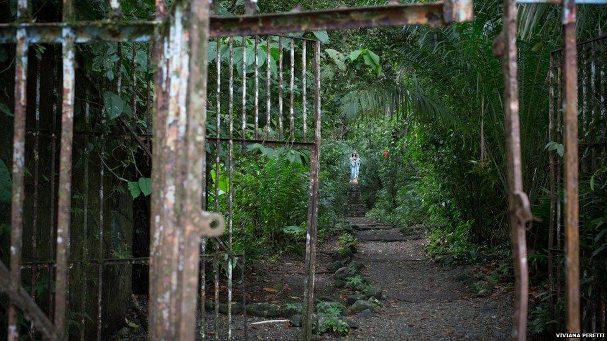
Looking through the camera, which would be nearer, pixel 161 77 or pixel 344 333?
pixel 161 77

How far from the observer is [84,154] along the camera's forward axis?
12.4ft

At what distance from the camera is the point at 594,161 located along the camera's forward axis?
3721 millimetres

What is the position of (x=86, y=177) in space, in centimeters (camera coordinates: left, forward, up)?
(155, 368, -5)

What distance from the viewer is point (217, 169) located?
402cm

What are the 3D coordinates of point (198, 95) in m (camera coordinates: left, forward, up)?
(0.35, 1.72, 0.25)

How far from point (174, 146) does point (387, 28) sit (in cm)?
735

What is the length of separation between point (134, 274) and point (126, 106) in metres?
2.66

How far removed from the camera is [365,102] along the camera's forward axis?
7.24 m

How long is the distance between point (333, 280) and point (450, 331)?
272 centimetres

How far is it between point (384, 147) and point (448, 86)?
9.69m

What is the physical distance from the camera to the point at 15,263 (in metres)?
1.87

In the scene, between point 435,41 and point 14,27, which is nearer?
point 14,27

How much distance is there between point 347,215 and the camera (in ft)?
62.0

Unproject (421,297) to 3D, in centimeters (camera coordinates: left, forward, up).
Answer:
(-154, 672, -167)

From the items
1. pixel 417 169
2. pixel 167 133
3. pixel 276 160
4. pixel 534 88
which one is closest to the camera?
pixel 167 133

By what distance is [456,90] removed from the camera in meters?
7.16

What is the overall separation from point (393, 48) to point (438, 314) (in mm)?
4110

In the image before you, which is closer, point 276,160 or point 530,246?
point 530,246

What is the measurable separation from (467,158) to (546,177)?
2.05 m

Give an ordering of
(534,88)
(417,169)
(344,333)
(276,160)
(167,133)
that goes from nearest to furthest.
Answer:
1. (167,133)
2. (344,333)
3. (534,88)
4. (276,160)
5. (417,169)

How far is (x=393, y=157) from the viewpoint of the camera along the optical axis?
16.1 metres

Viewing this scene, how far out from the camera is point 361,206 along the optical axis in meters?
19.8
